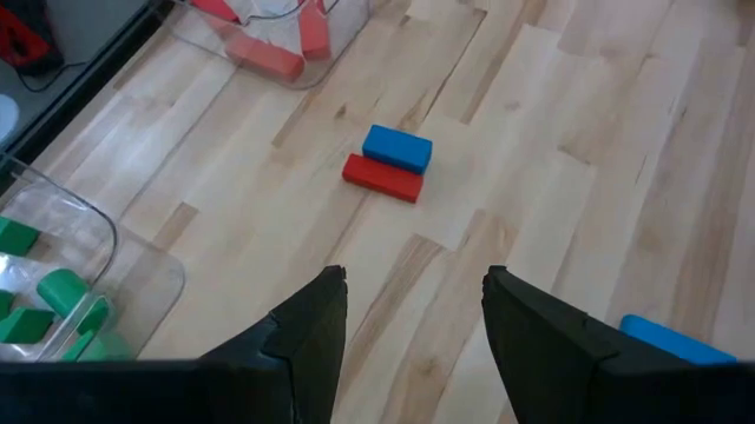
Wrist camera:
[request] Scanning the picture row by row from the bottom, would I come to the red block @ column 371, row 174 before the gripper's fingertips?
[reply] no
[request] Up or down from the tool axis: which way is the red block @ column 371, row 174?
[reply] down
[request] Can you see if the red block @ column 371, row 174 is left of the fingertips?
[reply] yes
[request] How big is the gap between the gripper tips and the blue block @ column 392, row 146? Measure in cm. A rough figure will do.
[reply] about 26 cm
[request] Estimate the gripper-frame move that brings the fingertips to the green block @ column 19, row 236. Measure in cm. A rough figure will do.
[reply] 36 cm to the left, 9 cm down and 24 cm forward
